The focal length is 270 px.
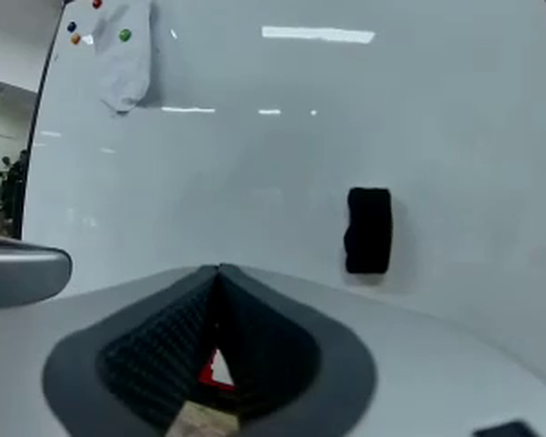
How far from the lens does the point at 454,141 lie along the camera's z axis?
1.249ft

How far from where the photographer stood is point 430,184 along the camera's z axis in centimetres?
39.4

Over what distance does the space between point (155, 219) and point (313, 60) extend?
399 millimetres

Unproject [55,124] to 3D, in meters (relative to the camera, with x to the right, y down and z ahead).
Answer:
(-0.553, -0.209, 0.534)

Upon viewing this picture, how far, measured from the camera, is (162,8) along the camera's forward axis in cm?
45.3

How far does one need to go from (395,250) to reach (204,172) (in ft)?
1.063

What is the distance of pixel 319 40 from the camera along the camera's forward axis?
40.3 cm

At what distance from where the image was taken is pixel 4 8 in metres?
1.499

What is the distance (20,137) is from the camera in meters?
3.710

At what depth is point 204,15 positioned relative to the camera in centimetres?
43.6

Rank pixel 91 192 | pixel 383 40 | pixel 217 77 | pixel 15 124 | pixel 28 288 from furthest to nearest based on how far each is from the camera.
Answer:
pixel 15 124
pixel 91 192
pixel 217 77
pixel 383 40
pixel 28 288

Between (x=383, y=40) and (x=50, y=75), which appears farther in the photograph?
(x=50, y=75)

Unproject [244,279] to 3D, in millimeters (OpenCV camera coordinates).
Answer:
(-10, 23, 105)

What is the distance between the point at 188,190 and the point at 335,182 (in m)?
0.246

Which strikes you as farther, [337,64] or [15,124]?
[15,124]

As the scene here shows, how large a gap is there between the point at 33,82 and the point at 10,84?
300 millimetres

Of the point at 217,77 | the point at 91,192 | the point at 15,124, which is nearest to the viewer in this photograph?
the point at 217,77

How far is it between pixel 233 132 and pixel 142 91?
207mm

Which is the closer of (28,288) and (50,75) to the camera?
(28,288)

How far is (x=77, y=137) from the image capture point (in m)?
0.518

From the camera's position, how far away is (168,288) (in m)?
0.091

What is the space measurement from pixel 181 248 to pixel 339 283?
0.264 m

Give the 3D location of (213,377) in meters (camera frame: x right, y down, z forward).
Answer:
(-0.093, 0.288, 0.482)
